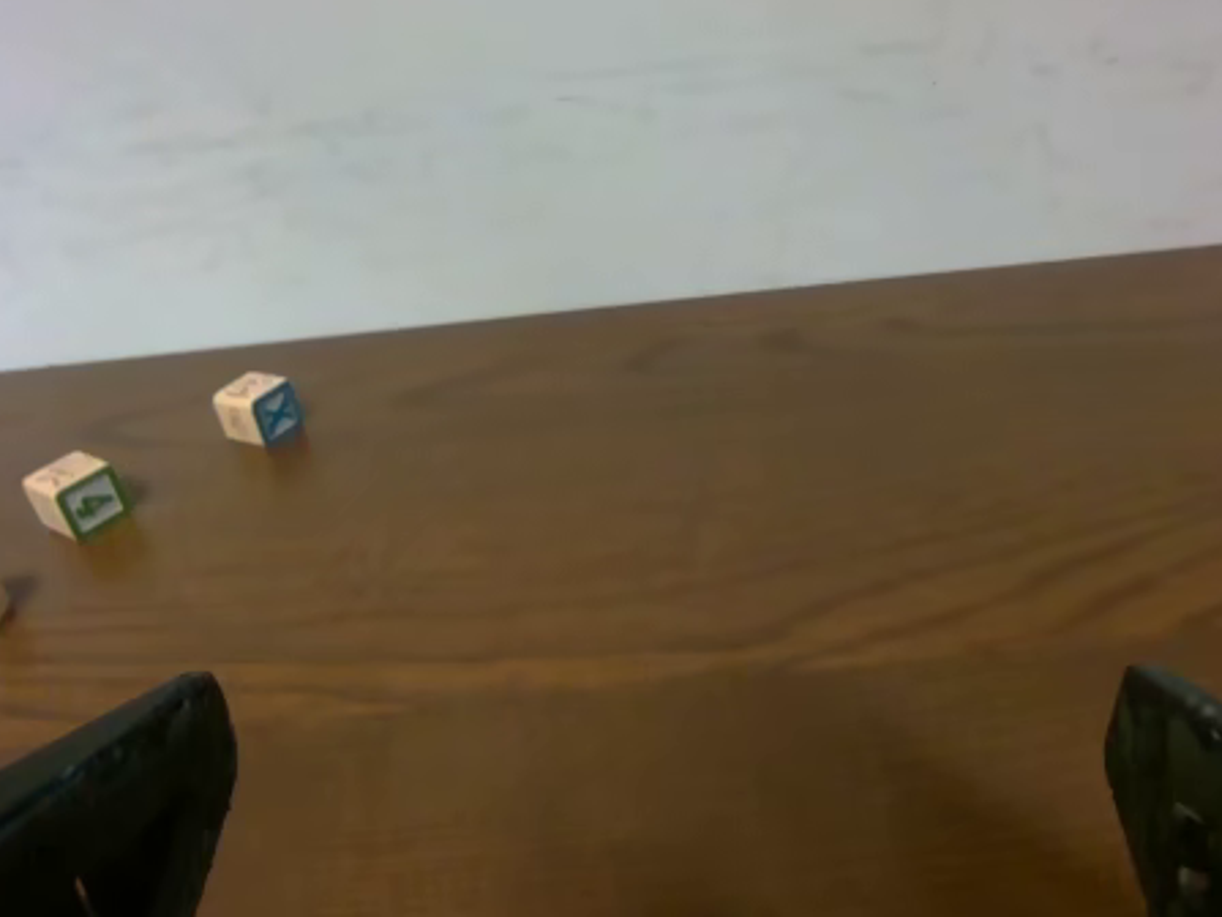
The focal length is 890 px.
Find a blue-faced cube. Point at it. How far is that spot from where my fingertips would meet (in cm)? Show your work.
Where the fingertips would meet: pixel (650, 747), depth: about 9.5 cm
Blue-faced cube: pixel (257, 402), depth: about 48.5 cm
Ahead = object depth - fingertip depth = 48.5 - 9.5 = 39.0 cm
Right of the fingertips: about -21.6 cm
Down from the fingertips: about -4.6 cm
Total distance = sqrt(ahead^2 + right^2 + down^2) = sqrt(39.0^2 + (-21.6)^2 + (-4.6)^2) = 44.8 cm
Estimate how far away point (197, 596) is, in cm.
38.7
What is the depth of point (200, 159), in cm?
55.7
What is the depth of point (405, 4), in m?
0.519
